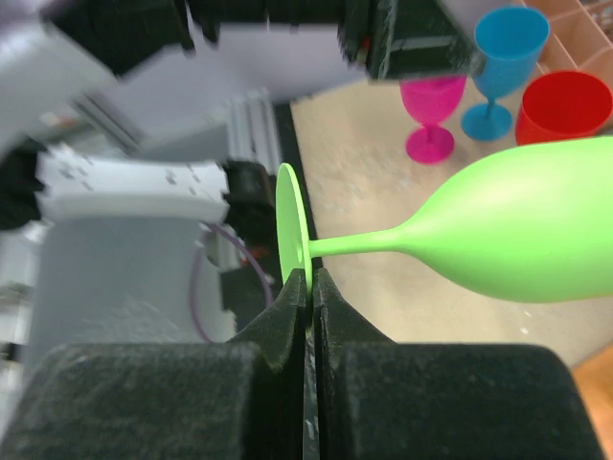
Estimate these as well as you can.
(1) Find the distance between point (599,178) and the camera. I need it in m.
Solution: 0.151 meters.
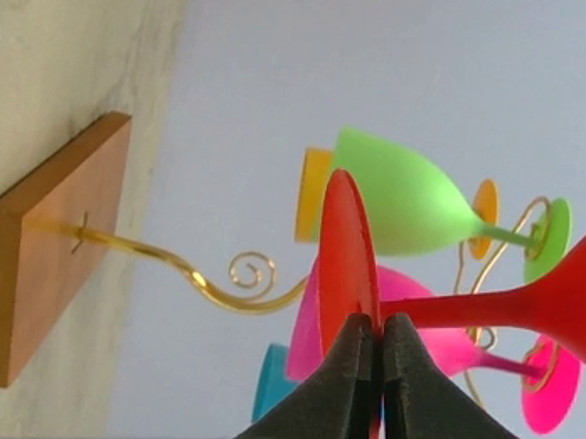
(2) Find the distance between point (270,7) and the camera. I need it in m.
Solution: 0.779 meters.
